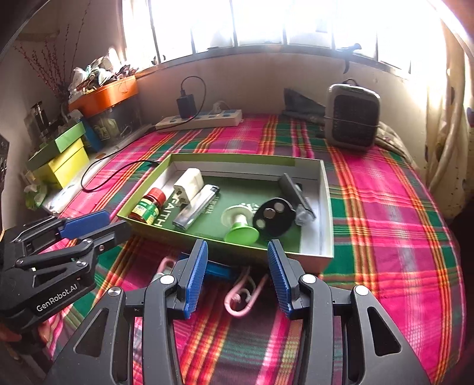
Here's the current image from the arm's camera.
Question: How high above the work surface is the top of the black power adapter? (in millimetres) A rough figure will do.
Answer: Around 89mm.

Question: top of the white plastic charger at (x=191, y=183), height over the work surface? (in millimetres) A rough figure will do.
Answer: Around 35mm.

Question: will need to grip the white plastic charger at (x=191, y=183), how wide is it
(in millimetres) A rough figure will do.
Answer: Around 32mm.

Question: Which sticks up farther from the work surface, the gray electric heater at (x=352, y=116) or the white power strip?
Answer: The gray electric heater.

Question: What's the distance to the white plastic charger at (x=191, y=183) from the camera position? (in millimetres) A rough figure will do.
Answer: Around 233mm.

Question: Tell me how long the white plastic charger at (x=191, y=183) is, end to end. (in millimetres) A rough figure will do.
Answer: Around 45mm.

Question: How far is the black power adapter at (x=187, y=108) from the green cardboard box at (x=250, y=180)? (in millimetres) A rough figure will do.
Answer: Around 338mm.

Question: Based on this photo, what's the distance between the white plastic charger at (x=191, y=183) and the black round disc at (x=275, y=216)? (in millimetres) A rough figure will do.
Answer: Around 117mm.

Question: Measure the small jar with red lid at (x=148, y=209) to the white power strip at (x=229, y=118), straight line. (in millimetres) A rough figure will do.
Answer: Around 325mm.

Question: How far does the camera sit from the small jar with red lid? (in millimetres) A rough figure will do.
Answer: Around 206mm.

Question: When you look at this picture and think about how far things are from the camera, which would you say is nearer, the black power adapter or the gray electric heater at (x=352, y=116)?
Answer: The gray electric heater.

